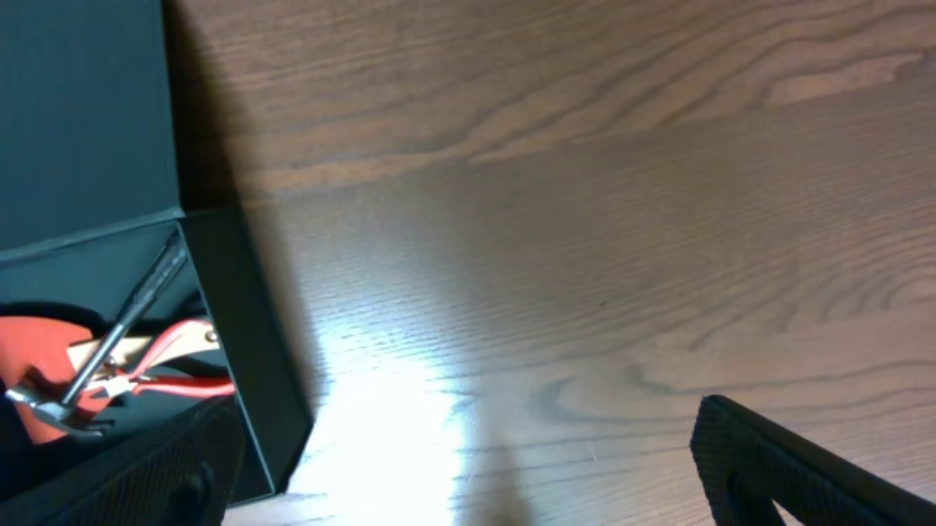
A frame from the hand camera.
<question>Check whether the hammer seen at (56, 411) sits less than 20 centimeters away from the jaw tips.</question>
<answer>no</answer>
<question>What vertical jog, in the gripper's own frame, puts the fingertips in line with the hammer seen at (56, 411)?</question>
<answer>down by 16.2 centimeters</answer>
